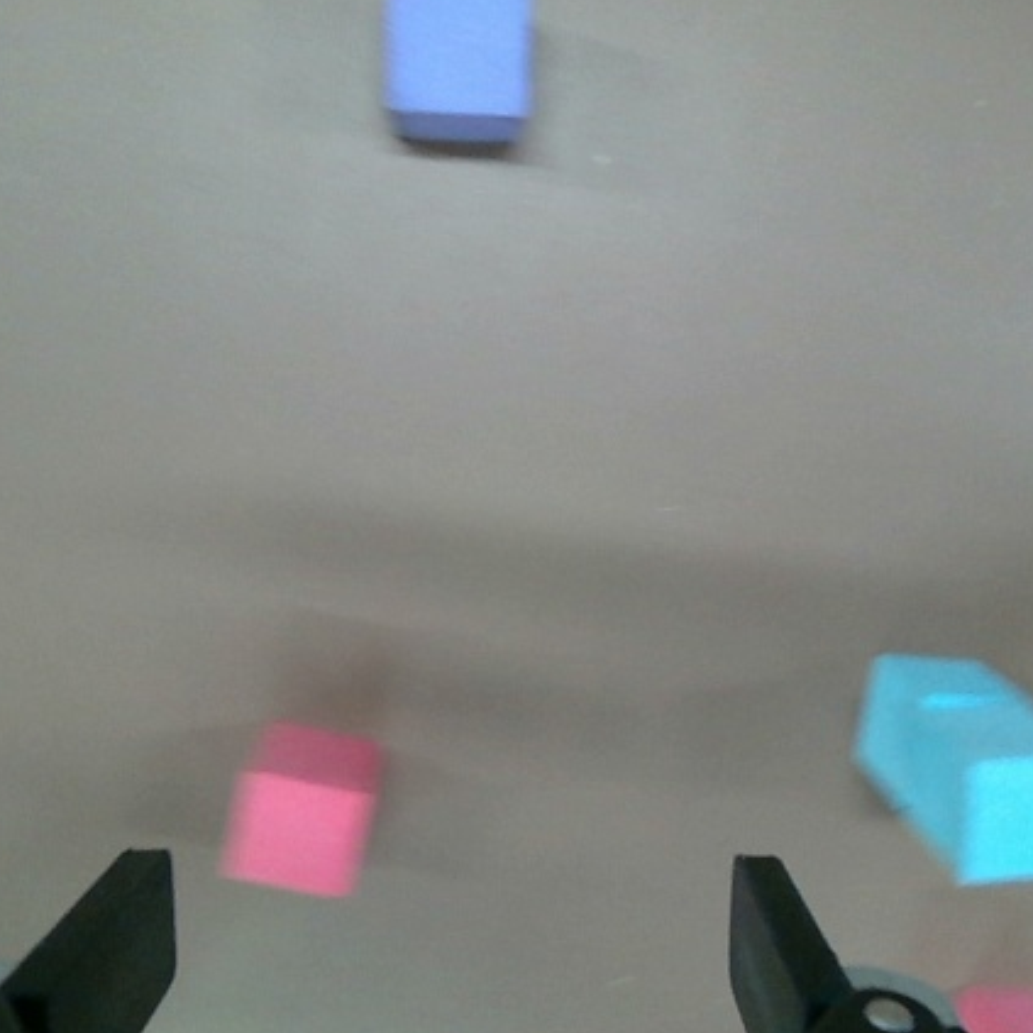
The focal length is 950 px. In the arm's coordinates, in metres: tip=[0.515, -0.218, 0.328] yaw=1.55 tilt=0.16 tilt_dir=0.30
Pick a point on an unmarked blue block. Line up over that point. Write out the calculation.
Unmarked blue block: at (982, 770)
Spot straight below the gripper: (461, 484)
Gap right in the image ≈ 0.227 m
Gap up in the image ≈ -0.113 m
Image right, in the arm's axes = (cos(yaw), sin(yaw)) = (cos(1.55), sin(1.55)) = (0.021, 1.000)
Image up, in the arm's axes = (-sin(yaw), cos(yaw)) = (-1.000, 0.021)
Move = gap right × image right + gap up × image up = 0.227 × (0.021, 1.000) + (-0.113) × (-1.000, 0.021) = (0.118, 0.225) m
Target = tip + move = (0.515, -0.218) + (0.118, 0.225) = (0.633, 0.007) m
Distance to move = √(0.118² + 0.225²) = 0.254 m
Lined up to begin with (within 0.02 m)? 0.254 ≥ 0.02, so no
